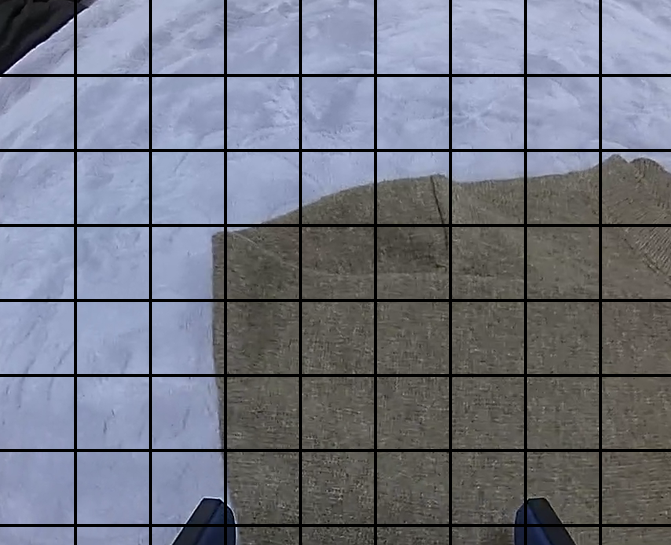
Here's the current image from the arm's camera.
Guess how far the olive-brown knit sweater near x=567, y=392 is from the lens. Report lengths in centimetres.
14.5 centimeters.
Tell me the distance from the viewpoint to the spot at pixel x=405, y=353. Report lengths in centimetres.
15.7 centimeters.
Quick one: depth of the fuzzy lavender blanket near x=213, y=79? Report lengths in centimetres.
25.5 centimeters.
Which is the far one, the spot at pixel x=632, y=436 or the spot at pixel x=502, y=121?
The spot at pixel x=502, y=121.
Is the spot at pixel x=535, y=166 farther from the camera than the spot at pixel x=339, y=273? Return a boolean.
True
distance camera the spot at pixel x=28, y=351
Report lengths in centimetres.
17.2 centimeters.
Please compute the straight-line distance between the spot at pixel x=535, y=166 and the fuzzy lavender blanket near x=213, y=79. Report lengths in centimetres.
17.6 centimeters.
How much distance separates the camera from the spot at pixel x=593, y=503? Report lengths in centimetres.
12.3 centimeters.
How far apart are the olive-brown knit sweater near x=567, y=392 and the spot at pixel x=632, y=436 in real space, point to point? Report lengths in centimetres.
2.8 centimeters.
